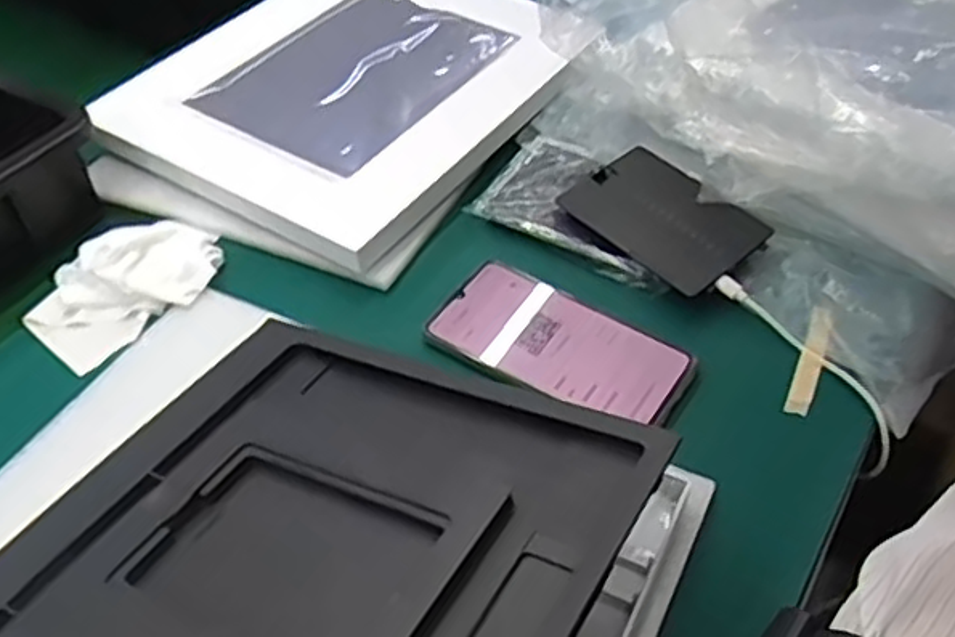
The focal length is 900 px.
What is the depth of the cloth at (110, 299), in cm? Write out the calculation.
Edges: (46, 348), (215, 234)
Physical span across the line of sight ≈ 12.4 cm
Apparent span = √((215 - 46)² + (348 - 234)²) = 204 px
Depth = focal length × physical span / apparent span = 900 × 12.4 / 204 = 54.7 cm
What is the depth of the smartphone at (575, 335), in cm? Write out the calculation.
Edges: (454, 295), (674, 404)
Physical span across the line of sight ≈ 14.4 cm
Apparent span = √((674 - 454)² + (404 - 295)²) = 246 px
Depth = focal length × physical span / apparent span = 900 × 14.4 / 246 = 52.7 cm
